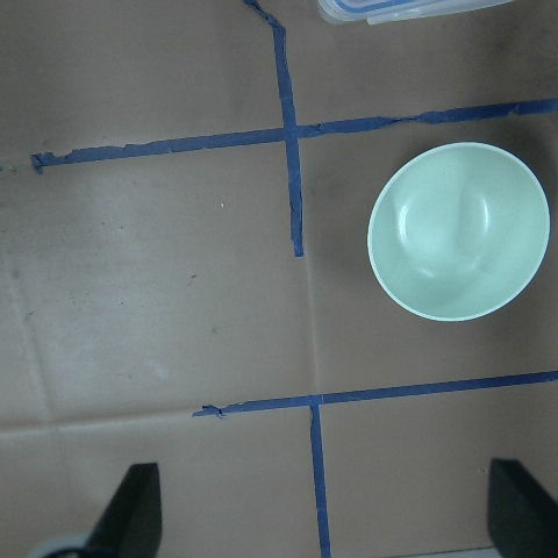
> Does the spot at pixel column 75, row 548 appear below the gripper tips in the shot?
yes
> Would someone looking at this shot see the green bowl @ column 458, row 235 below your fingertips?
no
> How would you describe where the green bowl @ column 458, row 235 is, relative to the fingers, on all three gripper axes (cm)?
right 13.4 cm, up 6.7 cm, forward 29.5 cm
